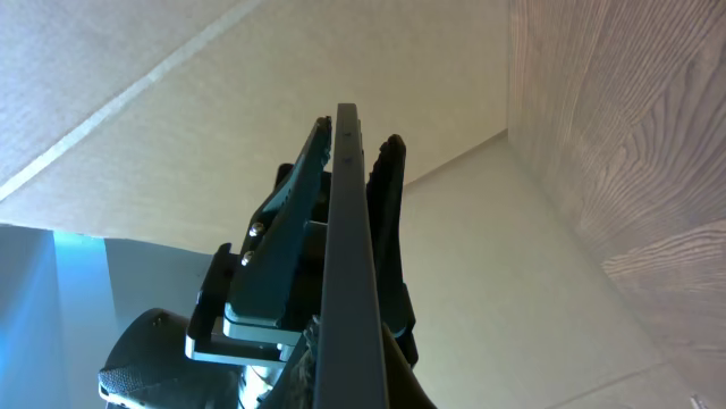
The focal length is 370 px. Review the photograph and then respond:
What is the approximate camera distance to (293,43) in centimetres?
43.5

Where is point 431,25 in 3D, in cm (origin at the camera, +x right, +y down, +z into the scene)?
(9.9, -24.3, 50.0)

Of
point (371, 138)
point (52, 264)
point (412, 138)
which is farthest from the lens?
point (52, 264)

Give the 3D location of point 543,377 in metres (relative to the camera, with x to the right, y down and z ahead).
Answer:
(0.426, 0.403, 0.840)

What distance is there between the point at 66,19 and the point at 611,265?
946 millimetres

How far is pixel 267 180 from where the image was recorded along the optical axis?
656 mm

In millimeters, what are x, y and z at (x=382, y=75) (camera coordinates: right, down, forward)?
(35, -189, 545)

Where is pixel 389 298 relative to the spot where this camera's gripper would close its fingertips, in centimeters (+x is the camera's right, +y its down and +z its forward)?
(1.3, 0.4, 5.6)

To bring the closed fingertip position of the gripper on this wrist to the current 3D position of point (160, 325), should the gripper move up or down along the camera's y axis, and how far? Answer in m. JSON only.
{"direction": "down", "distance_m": 0.039}

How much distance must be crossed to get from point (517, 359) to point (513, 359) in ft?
0.033

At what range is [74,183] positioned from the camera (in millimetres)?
477

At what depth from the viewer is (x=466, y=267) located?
0.949 metres

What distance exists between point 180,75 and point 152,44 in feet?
0.150

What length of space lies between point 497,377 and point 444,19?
2.619 ft

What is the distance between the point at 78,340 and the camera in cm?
189.3

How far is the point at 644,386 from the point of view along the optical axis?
0.764 metres

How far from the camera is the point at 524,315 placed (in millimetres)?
880

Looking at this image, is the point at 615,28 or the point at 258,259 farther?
the point at 615,28

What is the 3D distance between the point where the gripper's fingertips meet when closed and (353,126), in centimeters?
7.4

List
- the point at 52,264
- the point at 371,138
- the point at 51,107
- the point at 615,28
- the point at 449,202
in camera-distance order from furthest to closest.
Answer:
1. the point at 52,264
2. the point at 449,202
3. the point at 371,138
4. the point at 51,107
5. the point at 615,28

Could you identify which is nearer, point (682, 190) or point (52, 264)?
point (682, 190)

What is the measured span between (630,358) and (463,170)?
56.4cm

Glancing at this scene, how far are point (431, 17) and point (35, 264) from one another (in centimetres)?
266.0

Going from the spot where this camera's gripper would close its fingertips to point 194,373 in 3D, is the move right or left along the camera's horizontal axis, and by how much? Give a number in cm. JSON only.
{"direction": "left", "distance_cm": 9.3}

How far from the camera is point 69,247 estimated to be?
82.22 inches

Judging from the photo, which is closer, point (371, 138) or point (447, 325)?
point (371, 138)

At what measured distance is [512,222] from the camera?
36.72 inches
